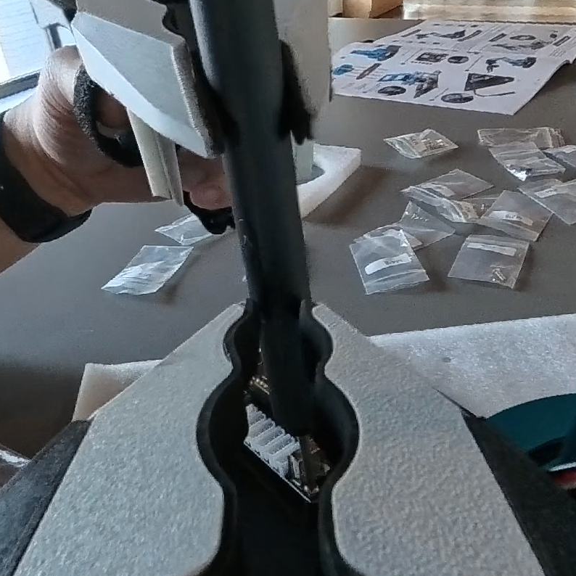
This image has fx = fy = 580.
Estimate how far from the lens the spot at (x=22, y=142) is. Measure in centimetres. 27.4
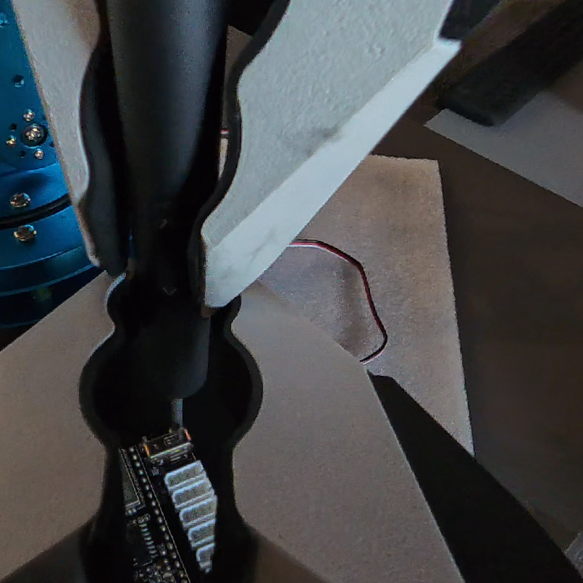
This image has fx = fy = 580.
Estimate how far from the lens the spot at (x=453, y=351) is. Measure in centimetres. 26.0
